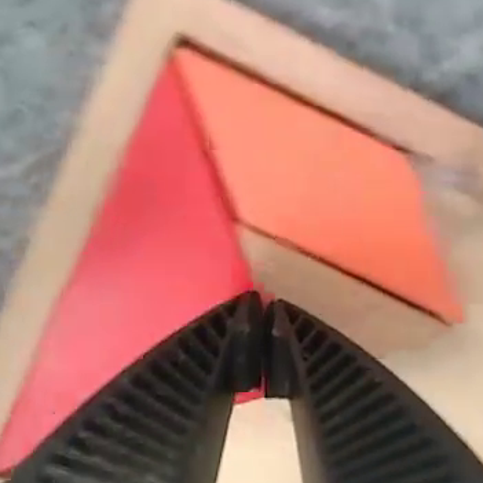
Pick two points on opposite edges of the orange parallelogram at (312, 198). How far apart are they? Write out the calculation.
Physical size ≈ 2.7 cm
Opposite edges: (290, 245), (347, 126)
Size in the image = √((347 - 290)² + (245 - 126)²) = 132 px
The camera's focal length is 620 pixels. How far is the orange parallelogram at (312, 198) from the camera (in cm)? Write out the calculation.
Depth = focal length · physical size / size in the image = 620 · 2.7 / 132 = 12.7 cm
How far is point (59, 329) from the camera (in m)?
0.134
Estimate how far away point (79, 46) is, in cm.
12.8
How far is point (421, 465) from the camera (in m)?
0.084
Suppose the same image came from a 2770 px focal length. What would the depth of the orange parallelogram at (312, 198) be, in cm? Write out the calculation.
Depth = focal length · physical size / size in the image = 2770 · 2.7 / 132 = 56.7 cm
